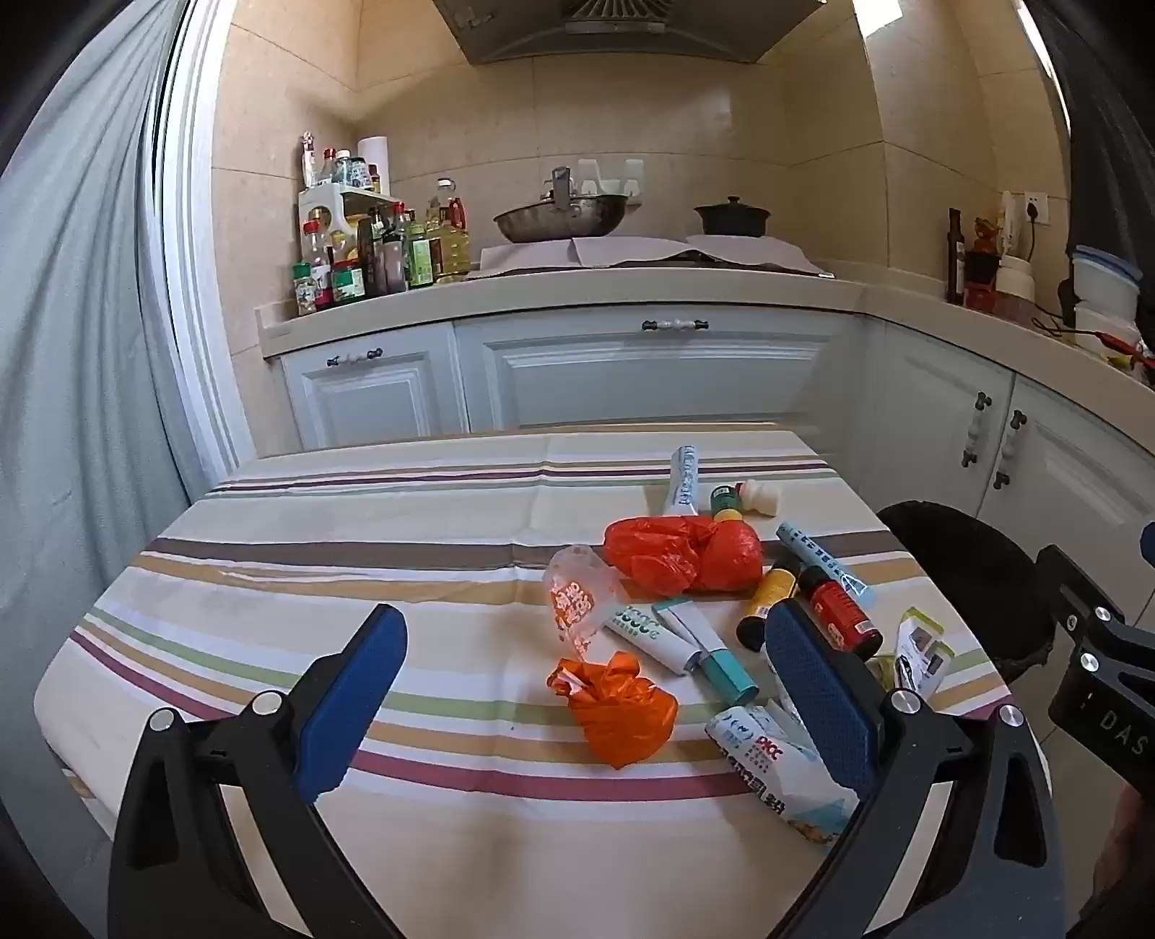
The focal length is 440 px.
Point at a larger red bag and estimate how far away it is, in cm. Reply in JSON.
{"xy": [687, 552], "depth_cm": 26.0}
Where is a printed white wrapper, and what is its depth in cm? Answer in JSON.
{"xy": [784, 774], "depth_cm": 13.4}
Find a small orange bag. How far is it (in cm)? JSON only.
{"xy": [623, 712], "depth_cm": 16.3}
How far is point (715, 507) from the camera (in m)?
0.326
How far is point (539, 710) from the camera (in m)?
0.200
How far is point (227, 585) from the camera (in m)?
0.281
